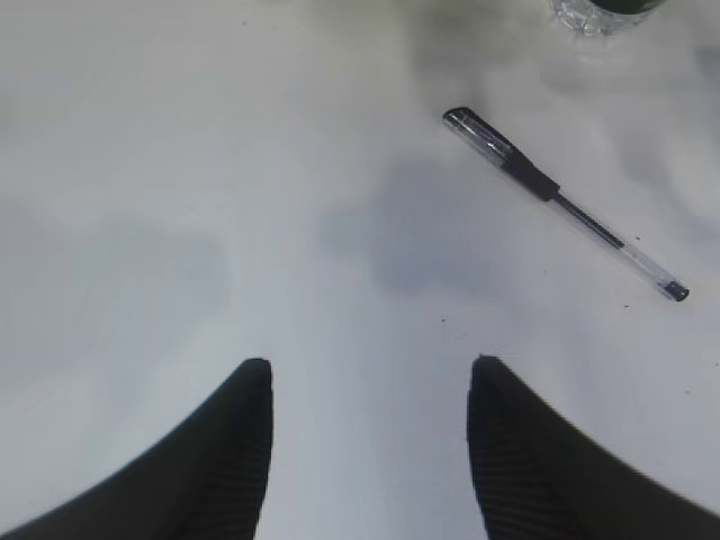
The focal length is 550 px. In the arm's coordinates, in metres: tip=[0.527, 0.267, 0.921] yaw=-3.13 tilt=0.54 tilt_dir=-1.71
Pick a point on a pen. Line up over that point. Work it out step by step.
Pen: at (476, 132)
Where the gripper would land: (337, 368)
Offset right in the image ≈ 0.067 m
Offset up in the image ≈ 0.118 m
Image right, in the arm's axes = (cos(yaw), sin(yaw)) = (cos(-3.13), sin(-3.13)) = (-1.000, -0.012)
Image up, in the arm's axes = (-sin(yaw), cos(yaw)) = (0.012, -1.000)
Move = offset right × image right + offset up × image up = 0.067 × (-1.000, -0.012) + 0.118 × (0.012, -1.000) = (-0.066, -0.119) m
New position = tip + move = (0.527, 0.267) + (-0.066, -0.119) = (0.461, 0.148) m
Distance to move = √((-0.066)² + (-0.119)²) = 0.136 m
Lined up before the move (within 0.02 m)? 0.136 ≥ 0.02, so no
